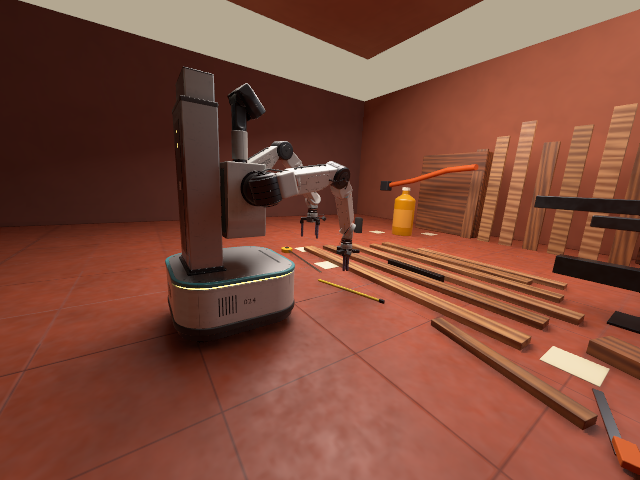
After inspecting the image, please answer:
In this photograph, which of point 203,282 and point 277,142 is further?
point 277,142

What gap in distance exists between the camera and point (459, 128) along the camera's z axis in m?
3.882

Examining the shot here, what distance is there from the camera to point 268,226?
12.114ft

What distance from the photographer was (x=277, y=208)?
476.7cm

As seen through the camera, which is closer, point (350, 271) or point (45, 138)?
point (350, 271)

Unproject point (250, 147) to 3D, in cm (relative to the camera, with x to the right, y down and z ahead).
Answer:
(-114.7, -152.7, 428.1)

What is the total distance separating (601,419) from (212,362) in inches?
46.09

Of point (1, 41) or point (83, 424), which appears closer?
point (83, 424)

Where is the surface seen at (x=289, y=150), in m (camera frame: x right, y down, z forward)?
(-0.173, -0.506, 1.467)

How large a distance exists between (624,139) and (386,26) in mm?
3684

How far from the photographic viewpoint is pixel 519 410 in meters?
0.745

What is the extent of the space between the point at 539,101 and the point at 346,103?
3.131 metres

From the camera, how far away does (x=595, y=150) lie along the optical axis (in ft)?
9.036

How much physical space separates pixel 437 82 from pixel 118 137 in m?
4.658

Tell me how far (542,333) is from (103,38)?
16.158ft

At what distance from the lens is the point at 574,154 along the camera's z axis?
2485 millimetres

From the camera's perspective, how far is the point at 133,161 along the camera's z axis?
3458 mm

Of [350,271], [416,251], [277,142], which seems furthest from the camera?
[416,251]

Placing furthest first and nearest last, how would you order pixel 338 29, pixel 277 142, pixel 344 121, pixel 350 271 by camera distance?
pixel 344 121
pixel 338 29
pixel 350 271
pixel 277 142

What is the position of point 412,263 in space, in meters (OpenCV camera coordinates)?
(0.728, 0.185, 2.041)

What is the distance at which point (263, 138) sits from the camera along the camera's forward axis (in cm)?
437.3

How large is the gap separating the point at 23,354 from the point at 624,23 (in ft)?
16.324

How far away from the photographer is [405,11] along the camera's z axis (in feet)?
12.756
